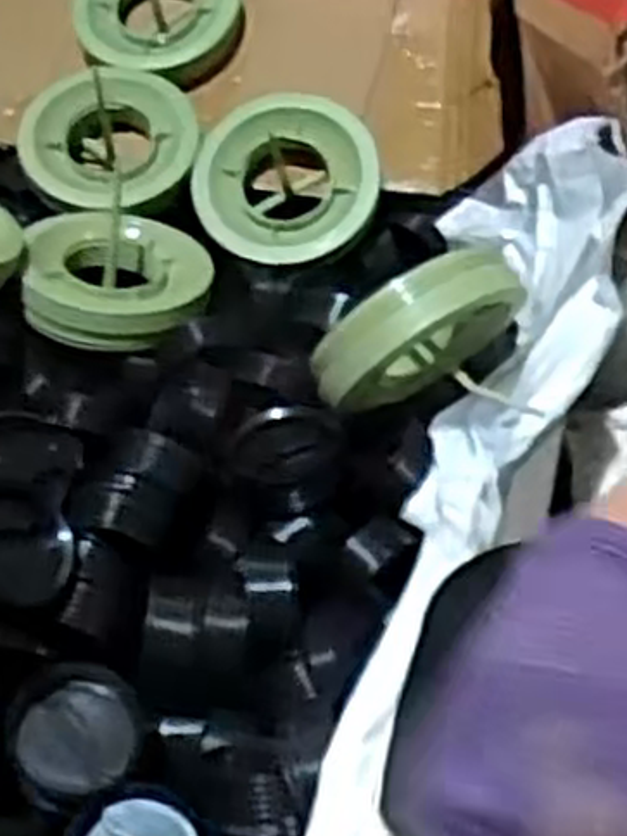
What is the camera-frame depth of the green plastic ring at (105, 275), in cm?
83.2
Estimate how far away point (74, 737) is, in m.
0.612
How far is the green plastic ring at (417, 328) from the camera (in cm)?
73.6
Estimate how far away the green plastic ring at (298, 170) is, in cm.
89.8
